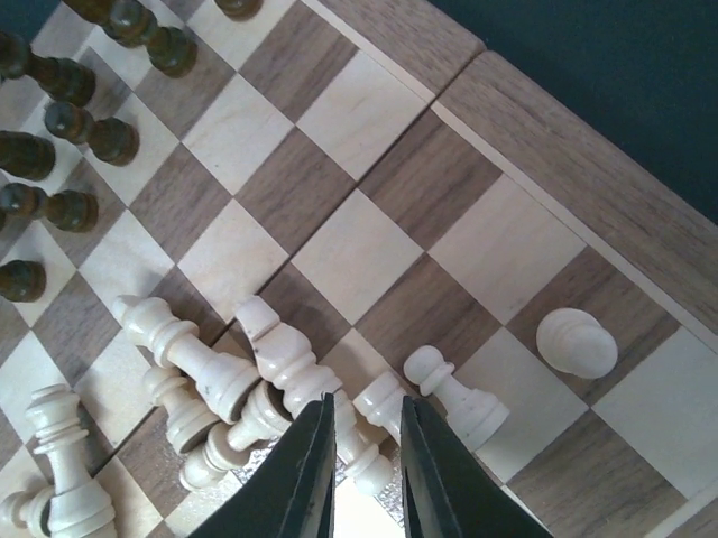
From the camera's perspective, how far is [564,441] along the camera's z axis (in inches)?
4.48

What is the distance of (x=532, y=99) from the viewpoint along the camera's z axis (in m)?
0.12

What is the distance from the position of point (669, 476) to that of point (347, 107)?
132mm

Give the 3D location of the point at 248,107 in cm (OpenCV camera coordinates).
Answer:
(-3.5, -5.4, 14.4)

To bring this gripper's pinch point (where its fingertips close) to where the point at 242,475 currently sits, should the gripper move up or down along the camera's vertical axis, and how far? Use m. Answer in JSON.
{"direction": "down", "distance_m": 0.031}

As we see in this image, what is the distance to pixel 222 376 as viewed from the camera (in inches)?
4.83

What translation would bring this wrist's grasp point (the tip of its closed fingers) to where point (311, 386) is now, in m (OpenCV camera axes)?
(-0.014, -0.002, 0.022)

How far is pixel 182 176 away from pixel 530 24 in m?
0.13

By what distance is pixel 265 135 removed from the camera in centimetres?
14.1

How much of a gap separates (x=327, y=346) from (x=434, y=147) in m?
0.07

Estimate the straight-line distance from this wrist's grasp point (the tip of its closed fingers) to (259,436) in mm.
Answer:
43

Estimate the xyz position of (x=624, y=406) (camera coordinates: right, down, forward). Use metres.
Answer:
(0.069, 0.035, 0.110)

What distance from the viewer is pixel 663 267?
4.32 inches

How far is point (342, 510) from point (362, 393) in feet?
0.13

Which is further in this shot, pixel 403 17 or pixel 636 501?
pixel 403 17

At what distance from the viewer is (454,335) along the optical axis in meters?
0.12

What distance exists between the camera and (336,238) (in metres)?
0.13

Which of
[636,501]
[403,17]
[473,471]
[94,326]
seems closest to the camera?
[473,471]

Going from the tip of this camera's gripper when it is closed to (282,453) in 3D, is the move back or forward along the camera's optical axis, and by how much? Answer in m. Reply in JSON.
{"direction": "back", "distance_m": 0.029}

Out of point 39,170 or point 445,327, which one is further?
point 39,170

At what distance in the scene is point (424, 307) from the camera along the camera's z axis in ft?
0.41

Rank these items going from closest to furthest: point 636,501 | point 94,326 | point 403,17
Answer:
point 636,501 → point 403,17 → point 94,326

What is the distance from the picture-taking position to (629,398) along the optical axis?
110 mm

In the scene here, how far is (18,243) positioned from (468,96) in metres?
0.17

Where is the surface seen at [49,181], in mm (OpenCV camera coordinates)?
(-116, -34, 165)

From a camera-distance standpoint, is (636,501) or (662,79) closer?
(636,501)

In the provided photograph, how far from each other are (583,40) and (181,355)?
161mm
